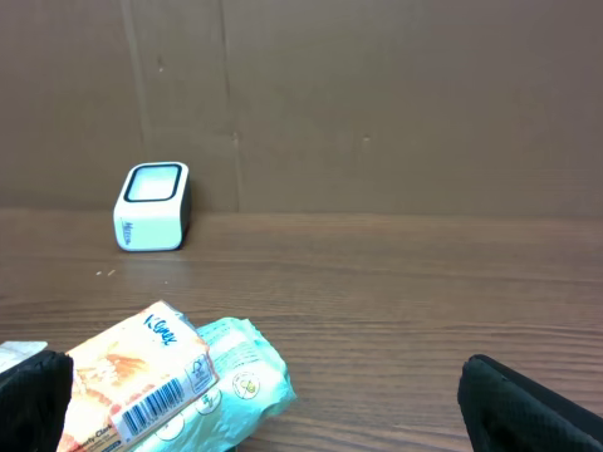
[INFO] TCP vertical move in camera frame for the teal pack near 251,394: down
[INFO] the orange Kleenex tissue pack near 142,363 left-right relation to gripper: left
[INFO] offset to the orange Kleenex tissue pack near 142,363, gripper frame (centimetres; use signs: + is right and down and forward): [-5.6, 6.1, 6.7]
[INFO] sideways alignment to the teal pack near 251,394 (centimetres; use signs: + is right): -0.7
